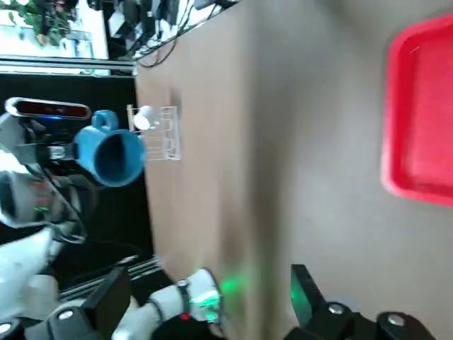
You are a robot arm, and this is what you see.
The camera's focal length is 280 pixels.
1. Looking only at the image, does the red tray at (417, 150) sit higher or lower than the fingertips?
higher
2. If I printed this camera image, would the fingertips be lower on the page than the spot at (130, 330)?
no
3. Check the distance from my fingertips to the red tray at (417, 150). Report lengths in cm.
44.0
